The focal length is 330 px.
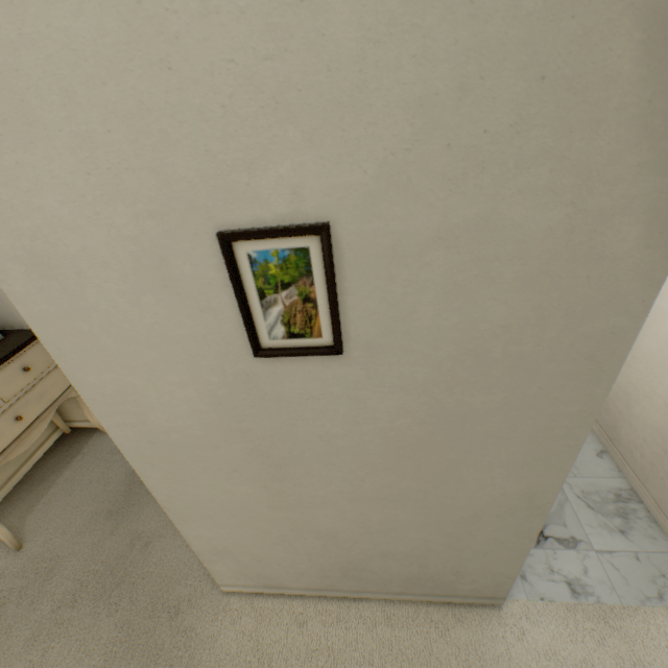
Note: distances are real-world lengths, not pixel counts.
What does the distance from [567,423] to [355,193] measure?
0.78m

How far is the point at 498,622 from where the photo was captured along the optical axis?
1.49m

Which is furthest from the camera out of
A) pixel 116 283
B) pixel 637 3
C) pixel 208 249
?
pixel 116 283

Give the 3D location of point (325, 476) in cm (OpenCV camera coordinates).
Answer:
(-3, 45, 106)

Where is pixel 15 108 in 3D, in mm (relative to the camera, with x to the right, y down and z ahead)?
(-513, -364, 538)

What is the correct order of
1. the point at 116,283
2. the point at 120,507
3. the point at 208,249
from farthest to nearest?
the point at 120,507
the point at 116,283
the point at 208,249

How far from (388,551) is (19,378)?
227cm

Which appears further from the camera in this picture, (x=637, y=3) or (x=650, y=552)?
(x=650, y=552)

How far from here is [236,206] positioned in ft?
1.97

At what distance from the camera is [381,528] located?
122cm

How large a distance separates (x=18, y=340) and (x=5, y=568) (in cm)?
130

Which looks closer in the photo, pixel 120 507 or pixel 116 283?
pixel 116 283

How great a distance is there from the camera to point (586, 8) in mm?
428

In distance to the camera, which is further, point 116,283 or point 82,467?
point 82,467

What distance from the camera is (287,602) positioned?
64.1 inches

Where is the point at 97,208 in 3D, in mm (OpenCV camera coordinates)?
(-440, -234, 622)

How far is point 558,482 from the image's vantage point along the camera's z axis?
3.26 feet

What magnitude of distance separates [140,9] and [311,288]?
470mm

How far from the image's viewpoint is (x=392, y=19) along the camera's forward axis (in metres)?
0.45

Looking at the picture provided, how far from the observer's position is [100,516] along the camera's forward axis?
6.87 ft

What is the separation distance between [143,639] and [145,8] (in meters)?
2.27

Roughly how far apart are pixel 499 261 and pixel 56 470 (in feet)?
10.3

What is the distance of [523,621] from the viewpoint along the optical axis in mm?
1484
